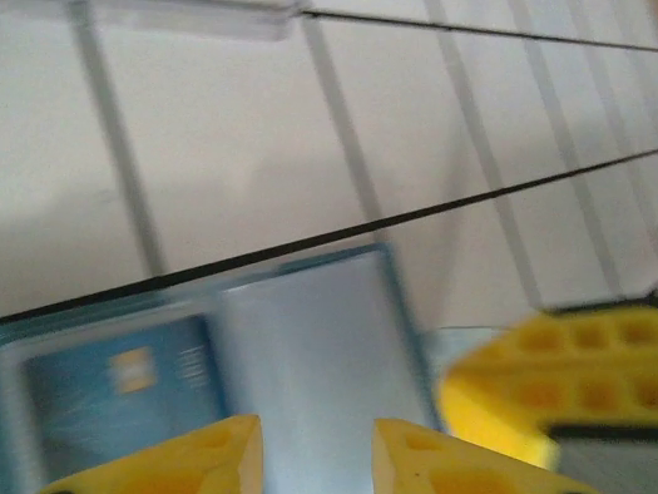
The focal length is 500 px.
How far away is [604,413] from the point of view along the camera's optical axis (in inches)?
4.39

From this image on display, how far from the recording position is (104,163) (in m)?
0.152

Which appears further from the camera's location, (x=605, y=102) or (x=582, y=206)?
(x=605, y=102)

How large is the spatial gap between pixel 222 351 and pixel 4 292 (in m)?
0.062

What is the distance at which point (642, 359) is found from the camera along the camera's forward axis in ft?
0.392

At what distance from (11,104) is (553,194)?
0.294m

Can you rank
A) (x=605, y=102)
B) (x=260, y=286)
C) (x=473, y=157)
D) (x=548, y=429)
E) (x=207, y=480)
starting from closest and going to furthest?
(x=207, y=480)
(x=548, y=429)
(x=260, y=286)
(x=473, y=157)
(x=605, y=102)

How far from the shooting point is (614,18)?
18.30 inches

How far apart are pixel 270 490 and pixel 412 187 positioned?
148 millimetres

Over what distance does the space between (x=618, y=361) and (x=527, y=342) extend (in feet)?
0.077

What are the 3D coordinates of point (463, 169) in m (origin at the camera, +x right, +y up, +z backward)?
(0.071, 0.041, -0.266)

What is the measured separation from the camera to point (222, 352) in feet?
0.494

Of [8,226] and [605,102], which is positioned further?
[605,102]

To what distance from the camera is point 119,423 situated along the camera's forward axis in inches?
5.05

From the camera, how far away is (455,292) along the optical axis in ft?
0.784

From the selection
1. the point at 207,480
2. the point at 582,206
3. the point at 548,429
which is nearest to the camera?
the point at 207,480

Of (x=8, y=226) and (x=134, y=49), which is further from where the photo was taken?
(x=134, y=49)

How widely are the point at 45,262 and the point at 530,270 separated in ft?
0.797

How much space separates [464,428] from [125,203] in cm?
12.0

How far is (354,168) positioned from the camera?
0.713 feet

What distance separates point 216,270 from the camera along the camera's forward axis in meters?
0.166

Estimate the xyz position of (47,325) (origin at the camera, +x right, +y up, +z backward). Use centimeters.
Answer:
(-7.4, -2.0, -12.5)

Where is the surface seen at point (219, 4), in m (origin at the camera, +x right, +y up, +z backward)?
(-0.042, 0.094, -0.191)
